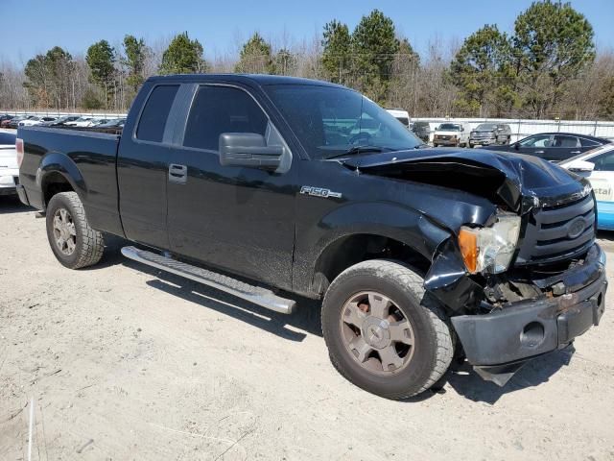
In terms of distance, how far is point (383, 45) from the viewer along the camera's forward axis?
53.8m

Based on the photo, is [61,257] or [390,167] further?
[61,257]

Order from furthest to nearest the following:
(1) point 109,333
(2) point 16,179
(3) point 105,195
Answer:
(2) point 16,179
(3) point 105,195
(1) point 109,333

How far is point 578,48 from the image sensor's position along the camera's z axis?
4812cm

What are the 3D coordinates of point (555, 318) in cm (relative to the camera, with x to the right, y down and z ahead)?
(140, 49, 295)

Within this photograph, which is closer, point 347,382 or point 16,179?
point 347,382

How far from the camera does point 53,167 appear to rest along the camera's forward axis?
18.2 feet

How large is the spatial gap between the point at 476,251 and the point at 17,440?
106 inches

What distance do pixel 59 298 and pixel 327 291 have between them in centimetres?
292

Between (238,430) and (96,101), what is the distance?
266ft

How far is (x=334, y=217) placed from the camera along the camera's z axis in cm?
334

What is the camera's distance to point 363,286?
127 inches

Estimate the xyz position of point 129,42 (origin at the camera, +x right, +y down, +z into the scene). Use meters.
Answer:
(-24.62, -25.95, 72.88)

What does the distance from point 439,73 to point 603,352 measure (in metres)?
57.2

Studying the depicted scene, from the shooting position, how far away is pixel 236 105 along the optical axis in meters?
4.07

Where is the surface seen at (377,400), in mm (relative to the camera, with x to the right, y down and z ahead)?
(445, 1069, 3326)

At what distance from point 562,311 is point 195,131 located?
2.97 m

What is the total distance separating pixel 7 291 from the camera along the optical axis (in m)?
5.18

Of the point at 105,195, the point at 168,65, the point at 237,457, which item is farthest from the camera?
the point at 168,65

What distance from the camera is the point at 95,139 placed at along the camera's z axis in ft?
16.7

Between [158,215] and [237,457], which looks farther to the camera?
[158,215]

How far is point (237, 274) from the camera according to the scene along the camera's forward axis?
416 cm

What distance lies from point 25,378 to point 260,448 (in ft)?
5.86
